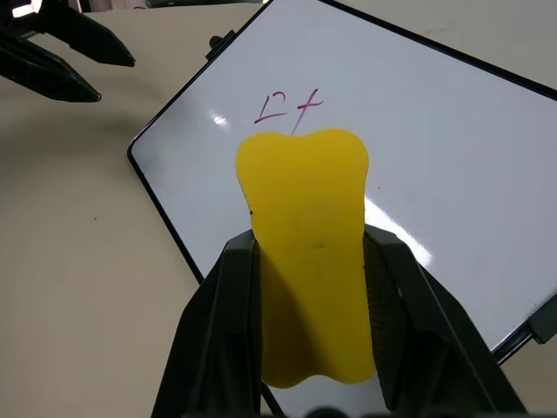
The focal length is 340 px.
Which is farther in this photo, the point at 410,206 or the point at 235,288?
the point at 410,206

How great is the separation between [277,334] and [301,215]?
0.101 feet

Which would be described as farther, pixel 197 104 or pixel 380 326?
pixel 197 104

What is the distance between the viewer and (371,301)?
0.083 meters

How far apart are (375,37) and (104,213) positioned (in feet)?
0.752

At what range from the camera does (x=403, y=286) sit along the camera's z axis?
6.7cm

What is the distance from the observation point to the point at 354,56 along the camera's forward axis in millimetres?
227

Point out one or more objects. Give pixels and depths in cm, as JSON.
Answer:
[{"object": "eraser", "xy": [306, 270], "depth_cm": 8.7}]

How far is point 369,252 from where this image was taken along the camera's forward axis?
8.5cm

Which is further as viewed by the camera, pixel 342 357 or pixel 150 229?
pixel 150 229

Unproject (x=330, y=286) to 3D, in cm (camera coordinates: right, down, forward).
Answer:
(1.4, 2.0, 8.7)

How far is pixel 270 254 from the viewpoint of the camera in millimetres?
88

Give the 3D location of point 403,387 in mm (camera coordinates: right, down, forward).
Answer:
(26, 36, 67)

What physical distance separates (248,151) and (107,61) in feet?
0.806

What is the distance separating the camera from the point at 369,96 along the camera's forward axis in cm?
20.9

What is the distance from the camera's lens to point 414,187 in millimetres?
174

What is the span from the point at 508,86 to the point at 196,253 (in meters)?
0.199

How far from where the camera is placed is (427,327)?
6.0 centimetres
